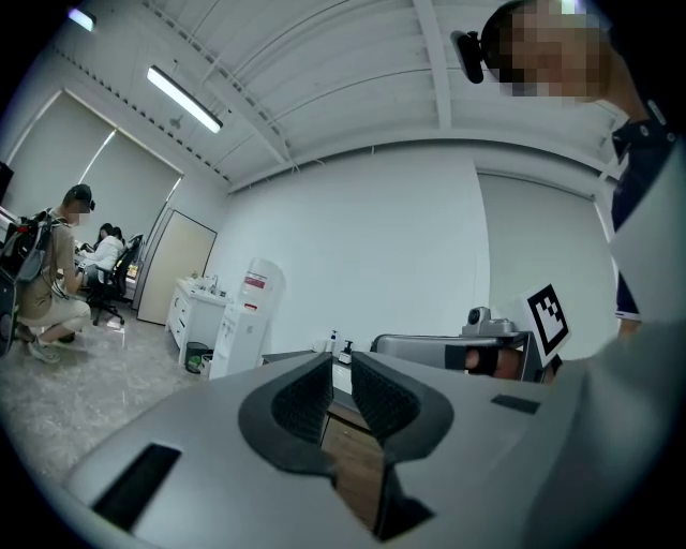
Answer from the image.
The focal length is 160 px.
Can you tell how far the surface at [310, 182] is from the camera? approx. 1.84 m
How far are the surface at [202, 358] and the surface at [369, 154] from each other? approx. 2.83 m
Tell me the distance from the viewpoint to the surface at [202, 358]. approx. 1.20 m
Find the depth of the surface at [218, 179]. approx. 2.66 m
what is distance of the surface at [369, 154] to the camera approx. 1.59 m
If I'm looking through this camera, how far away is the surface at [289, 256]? approx. 1.53 m
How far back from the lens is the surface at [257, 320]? approx. 1.26 m
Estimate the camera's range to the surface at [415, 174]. approx. 1.25 m
